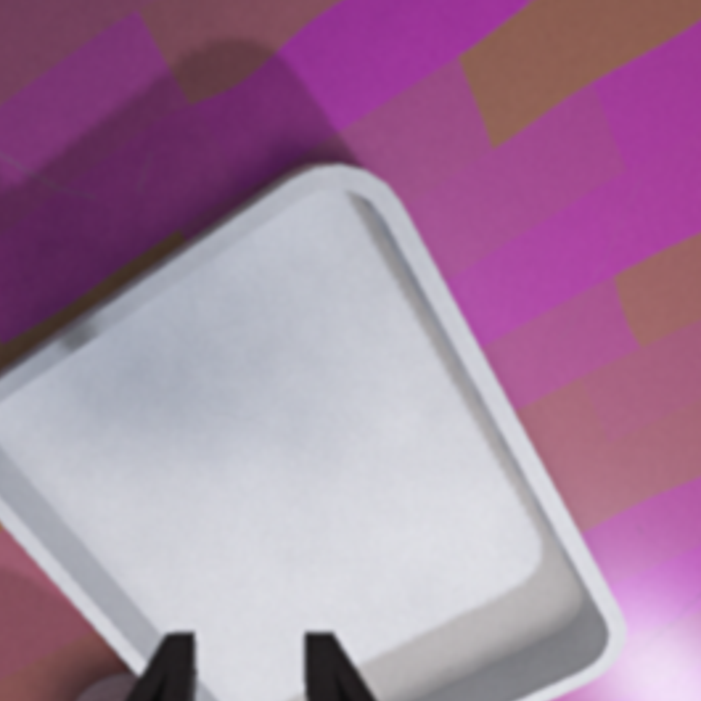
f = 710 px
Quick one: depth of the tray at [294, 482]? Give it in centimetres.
15.1 centimetres
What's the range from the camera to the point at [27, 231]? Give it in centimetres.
13.2 centimetres
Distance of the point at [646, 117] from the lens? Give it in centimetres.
14.5 centimetres
